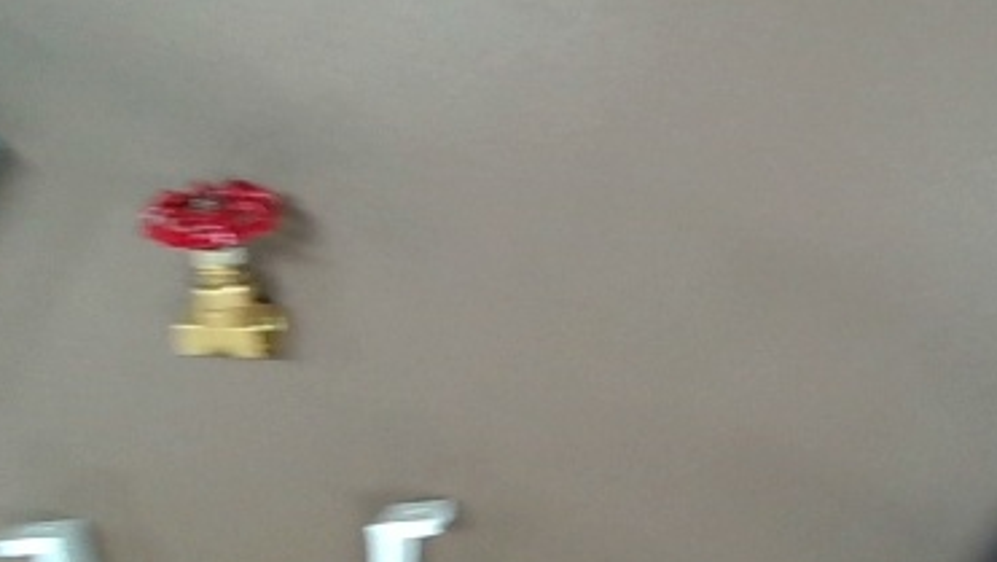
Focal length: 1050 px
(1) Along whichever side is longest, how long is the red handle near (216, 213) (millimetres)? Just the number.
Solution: 53
